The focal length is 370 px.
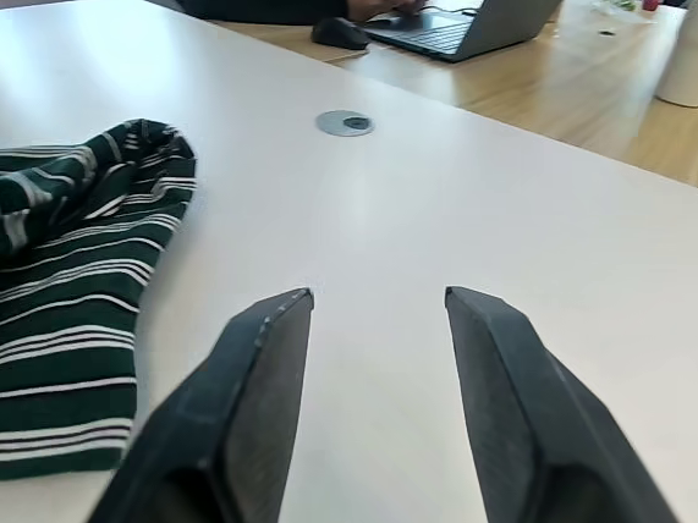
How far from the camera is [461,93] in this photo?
494 mm

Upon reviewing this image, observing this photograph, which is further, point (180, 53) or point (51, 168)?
point (180, 53)

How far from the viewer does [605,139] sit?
403mm

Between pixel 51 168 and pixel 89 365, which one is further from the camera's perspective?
pixel 51 168

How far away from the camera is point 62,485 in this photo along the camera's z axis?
0.132m

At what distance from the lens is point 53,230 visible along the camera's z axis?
0.221 m

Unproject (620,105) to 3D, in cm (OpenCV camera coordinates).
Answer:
(35.5, -20.4, 48.4)

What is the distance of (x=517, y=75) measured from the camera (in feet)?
1.853

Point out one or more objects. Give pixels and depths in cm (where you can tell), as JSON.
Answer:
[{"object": "laptop", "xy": [474, 17]}, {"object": "shirt", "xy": [59, 287], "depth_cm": 18.4}]

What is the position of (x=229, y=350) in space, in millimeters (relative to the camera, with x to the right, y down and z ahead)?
(-21, 16, 67)

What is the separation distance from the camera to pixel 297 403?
8.5 cm

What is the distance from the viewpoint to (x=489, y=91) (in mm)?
508

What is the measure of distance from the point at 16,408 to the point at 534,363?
0.183m

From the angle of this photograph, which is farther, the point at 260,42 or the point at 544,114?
the point at 260,42

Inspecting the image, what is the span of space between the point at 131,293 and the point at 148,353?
30 millimetres

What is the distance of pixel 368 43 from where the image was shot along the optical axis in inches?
24.48

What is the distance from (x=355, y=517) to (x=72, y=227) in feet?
0.712

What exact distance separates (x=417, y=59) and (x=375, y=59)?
0.066m
